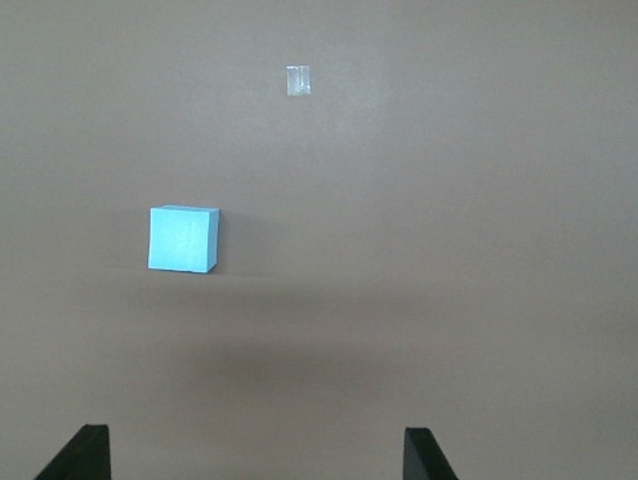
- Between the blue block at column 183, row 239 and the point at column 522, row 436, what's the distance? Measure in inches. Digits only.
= 17.4
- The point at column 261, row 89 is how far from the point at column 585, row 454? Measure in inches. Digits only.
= 21.7
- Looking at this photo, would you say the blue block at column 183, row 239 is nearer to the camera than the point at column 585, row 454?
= yep
